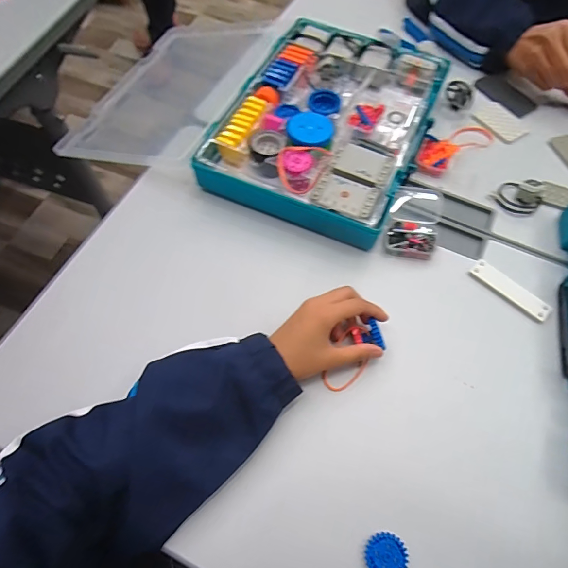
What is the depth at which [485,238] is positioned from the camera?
0.49 metres

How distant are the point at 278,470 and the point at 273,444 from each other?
26mm

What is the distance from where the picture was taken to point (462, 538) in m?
0.31

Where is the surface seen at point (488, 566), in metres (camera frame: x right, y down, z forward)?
(0.188, 0.262, 0.298)

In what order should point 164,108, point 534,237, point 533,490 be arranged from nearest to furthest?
point 533,490 → point 534,237 → point 164,108

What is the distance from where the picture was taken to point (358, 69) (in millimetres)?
615

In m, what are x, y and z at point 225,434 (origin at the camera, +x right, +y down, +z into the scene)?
(-0.055, 0.143, 0.319)

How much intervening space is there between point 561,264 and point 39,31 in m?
0.92

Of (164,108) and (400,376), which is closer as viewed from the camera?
(400,376)

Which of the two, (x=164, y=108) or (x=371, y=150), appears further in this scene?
(x=164, y=108)

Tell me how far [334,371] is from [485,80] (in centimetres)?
56.7

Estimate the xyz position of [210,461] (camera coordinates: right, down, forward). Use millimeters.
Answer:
(-68, 165, 310)

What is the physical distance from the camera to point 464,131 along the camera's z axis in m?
0.58

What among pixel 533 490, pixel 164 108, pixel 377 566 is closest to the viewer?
pixel 377 566

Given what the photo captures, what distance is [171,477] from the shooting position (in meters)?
0.30

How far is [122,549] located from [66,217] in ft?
4.30

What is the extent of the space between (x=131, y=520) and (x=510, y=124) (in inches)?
28.53

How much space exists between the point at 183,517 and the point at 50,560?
4.05 inches

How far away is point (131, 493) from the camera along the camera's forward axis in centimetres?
29.0

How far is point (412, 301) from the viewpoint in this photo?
445mm

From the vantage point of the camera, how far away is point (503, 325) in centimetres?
41.9

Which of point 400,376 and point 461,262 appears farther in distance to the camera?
point 461,262

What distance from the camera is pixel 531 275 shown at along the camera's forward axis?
18.15 inches
